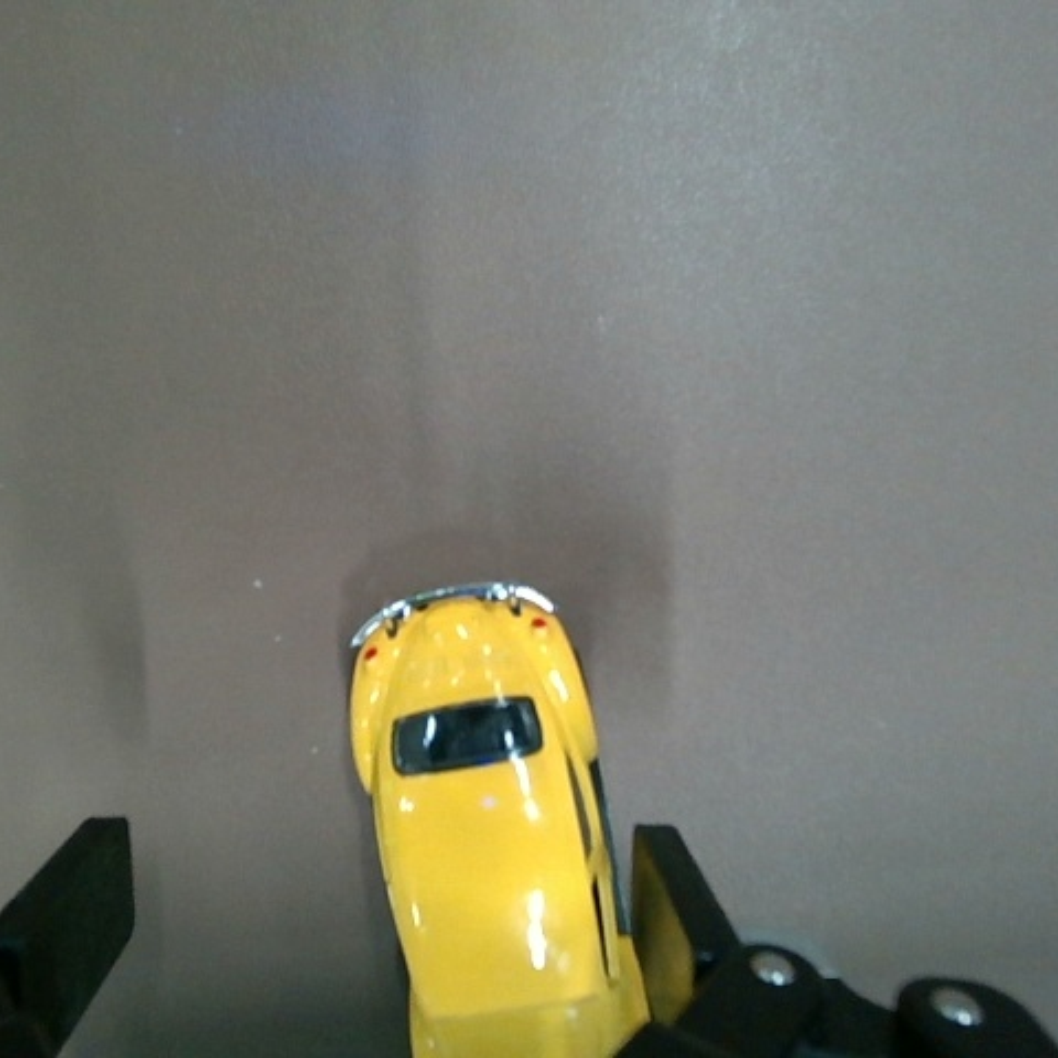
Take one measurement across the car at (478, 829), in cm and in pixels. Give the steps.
Physical span ≈ 4.2 cm
Edge pixels: (381, 848), (604, 806)
Span in the image = sqrt((604 - 381)^2 + (848 - 806)^2) = 227 px
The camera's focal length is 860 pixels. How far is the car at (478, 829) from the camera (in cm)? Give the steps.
Distance from the camera = focal length * physical span / span in the image = 860 * 4.2 / 227 = 15.9 cm
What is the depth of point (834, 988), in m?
0.104
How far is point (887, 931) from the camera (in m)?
0.176
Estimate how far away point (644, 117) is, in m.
0.168
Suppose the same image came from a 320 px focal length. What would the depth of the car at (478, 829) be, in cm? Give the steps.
Distance from the camera = focal length * physical span / span in the image = 320 * 4.2 / 227 = 5.9 cm
